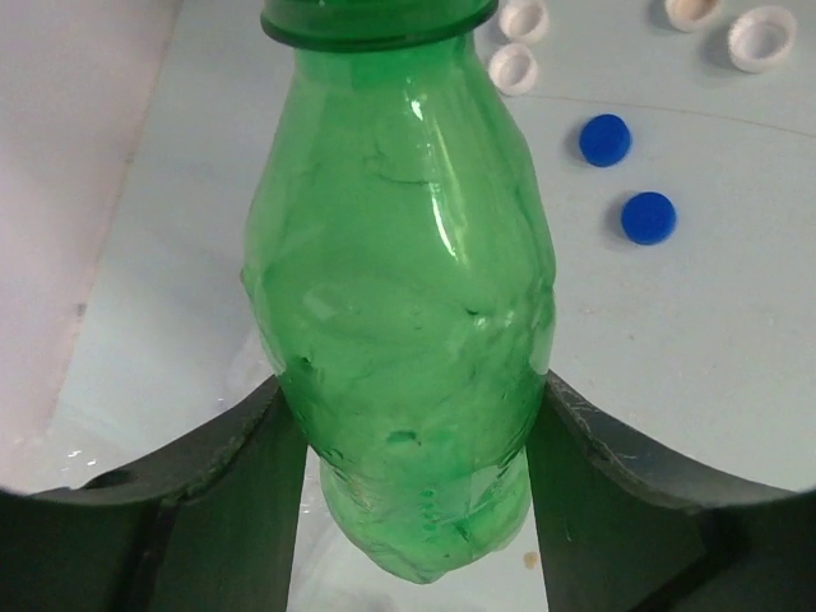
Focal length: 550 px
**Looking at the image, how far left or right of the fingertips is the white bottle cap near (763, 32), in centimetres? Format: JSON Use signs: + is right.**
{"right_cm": 18.9}

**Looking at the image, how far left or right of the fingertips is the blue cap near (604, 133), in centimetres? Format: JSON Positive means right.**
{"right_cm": 10.9}

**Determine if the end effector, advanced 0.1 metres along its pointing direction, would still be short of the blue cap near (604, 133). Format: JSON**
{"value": true}

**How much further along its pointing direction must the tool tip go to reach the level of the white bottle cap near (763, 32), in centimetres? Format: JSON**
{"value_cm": 23.0}

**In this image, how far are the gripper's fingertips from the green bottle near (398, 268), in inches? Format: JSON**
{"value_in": 2.8}

